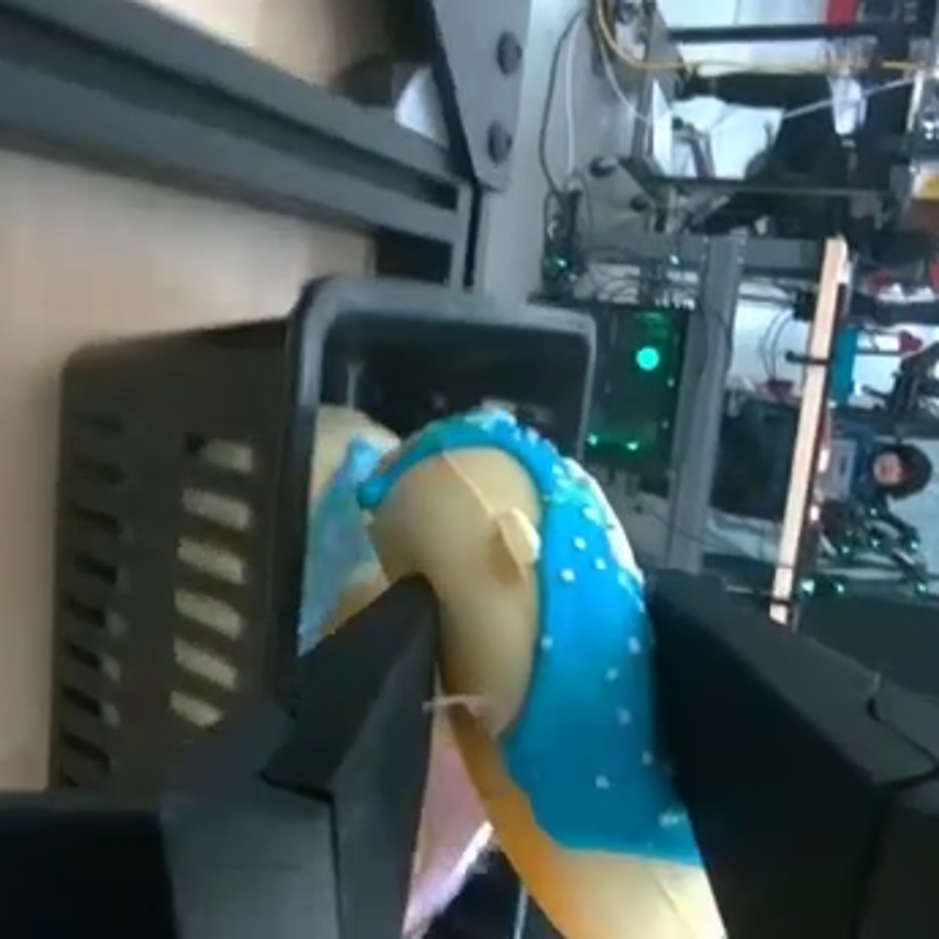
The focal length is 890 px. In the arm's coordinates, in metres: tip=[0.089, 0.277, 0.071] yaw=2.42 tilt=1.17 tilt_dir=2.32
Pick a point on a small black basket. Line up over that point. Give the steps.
Small black basket: at (183, 504)
Where the gripper would land: (101, 505)
Error right in the picture ~ -0.007 m (measured in the arm's xy plane; from this camera angle, the point appears right of the landing spot)
Error up in the picture ~ 0.008 m
Picture right, in the arm's axes = (cos(yaw), sin(yaw)) = (cos(2.42), sin(2.42)) = (-0.751, 0.661)
Picture up, in the arm's axes = (-sin(yaw), cos(yaw)) = (-0.661, -0.751)
Move = error right * picture right + error up * picture up = -0.007 * (-0.751, 0.661) + 0.008 * (-0.661, -0.751) = (0.000, -0.011) m
Goal = tip + move = (0.089, 0.277) + (0.000, -0.011) = (0.089, 0.266) m
Length of the move = sqrt(0.000**2 + (-0.011)**2) = 0.011 m
Lined up already (within 0.02 m)? 0.011 < 0.02, so yes
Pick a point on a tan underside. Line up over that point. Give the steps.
Tan underside: at (472, 597)
Where the gripper would land: (101, 505)
Error right in the picture ~ -0.014 m (measured in the arm's xy plane; from this camera angle, the point appears right of the landing spot)
Error up in the picture ~ 0.009 m (measured in the arm's xy plane; from this camera angle, the point appears below the landing spot)
Picture right, in the arm's axes = (cos(yaw), sin(yaw)) = (cos(2.42), sin(2.42)) = (-0.751, 0.661)
Picture up, in the arm's axes = (-sin(yaw), cos(yaw)) = (-0.661, -0.751)
Move = error right * picture right + error up * picture up = -0.014 * (-0.751, 0.661) + 0.009 * (-0.661, -0.751) = (0.005, -0.016) m
Goal = tip + move = (0.089, 0.277) + (0.005, -0.016) = (0.094, 0.261) m
Length of the move = sqrt(0.005**2 + (-0.016)**2) = 0.017 m
Lined up already (within 0.02 m)? 0.017 < 0.02, so yes
